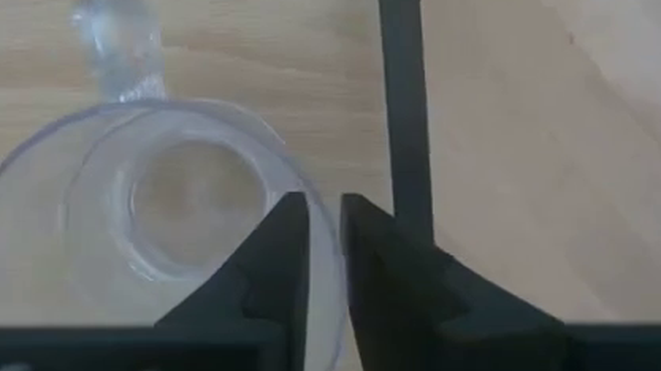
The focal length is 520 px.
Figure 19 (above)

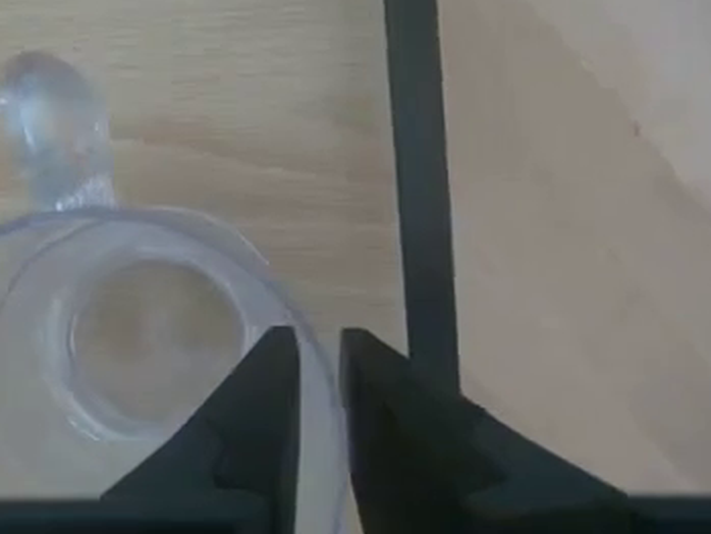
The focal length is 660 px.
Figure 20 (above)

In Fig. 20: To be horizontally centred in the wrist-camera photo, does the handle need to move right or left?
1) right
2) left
1) right
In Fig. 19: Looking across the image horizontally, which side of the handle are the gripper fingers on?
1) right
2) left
1) right
